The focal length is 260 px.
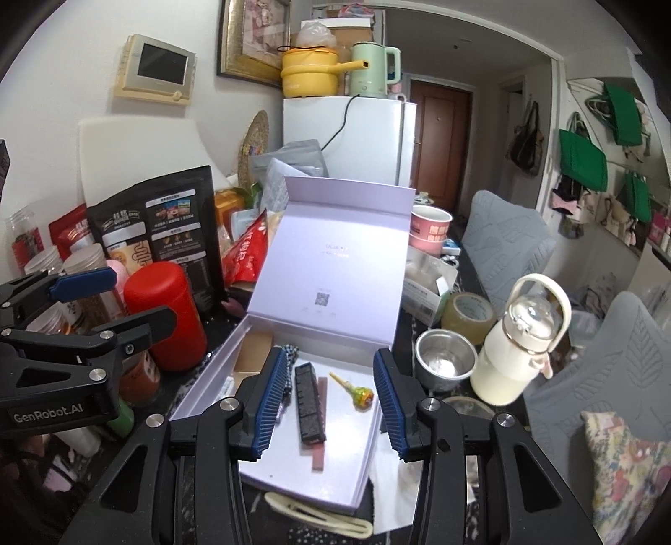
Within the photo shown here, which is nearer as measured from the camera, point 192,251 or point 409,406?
point 409,406

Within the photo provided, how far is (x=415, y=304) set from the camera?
461 mm

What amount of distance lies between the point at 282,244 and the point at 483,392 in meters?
0.390

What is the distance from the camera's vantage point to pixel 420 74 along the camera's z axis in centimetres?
242.9

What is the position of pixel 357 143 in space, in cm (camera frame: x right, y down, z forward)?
(10.0, -53.2, 85.2)

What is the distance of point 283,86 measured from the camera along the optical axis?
2.529 feet

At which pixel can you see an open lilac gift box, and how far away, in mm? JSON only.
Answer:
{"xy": [336, 474], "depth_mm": 238}

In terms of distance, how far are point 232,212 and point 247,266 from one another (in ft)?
0.754

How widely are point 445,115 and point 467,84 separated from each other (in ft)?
2.036

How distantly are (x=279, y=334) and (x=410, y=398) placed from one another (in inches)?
12.74

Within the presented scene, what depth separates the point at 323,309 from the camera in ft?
1.213

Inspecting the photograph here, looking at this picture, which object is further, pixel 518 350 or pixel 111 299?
pixel 518 350

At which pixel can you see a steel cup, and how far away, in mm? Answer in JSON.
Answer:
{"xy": [440, 361], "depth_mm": 370}

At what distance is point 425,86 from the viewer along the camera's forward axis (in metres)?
2.600

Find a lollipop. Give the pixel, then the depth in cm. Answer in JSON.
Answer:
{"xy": [357, 390], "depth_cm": 31.6}

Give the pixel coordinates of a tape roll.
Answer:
[468, 310]

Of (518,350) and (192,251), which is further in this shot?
(192,251)

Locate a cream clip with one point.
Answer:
(319, 516)

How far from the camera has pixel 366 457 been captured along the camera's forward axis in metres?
0.249

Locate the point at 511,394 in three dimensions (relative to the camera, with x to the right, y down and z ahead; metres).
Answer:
(0.255, 0.152, 0.273)

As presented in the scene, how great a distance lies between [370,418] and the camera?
302 millimetres

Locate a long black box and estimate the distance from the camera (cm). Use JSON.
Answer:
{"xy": [309, 405], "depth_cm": 28.8}

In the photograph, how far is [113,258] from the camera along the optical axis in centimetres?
30.9
